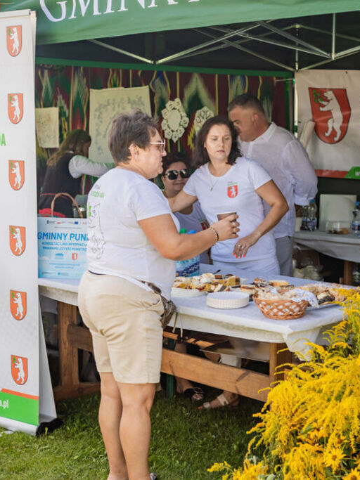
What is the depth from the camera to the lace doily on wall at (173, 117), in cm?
648.0
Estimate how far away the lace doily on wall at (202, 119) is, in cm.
658.6
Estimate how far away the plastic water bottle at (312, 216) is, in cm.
614.5
